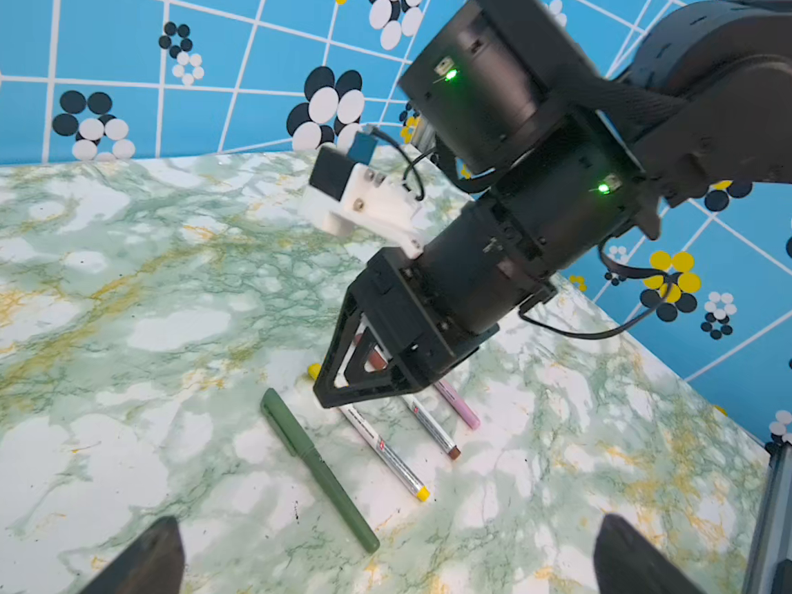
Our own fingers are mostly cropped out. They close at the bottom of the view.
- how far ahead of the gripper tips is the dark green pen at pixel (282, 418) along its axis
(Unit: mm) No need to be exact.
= 215
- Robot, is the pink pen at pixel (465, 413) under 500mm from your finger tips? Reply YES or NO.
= YES
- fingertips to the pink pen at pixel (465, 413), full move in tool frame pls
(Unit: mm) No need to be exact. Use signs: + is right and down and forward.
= 80, 222, 276
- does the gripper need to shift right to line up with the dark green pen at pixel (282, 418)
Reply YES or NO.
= NO
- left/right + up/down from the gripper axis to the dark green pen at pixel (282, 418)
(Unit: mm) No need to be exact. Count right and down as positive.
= -78, 169
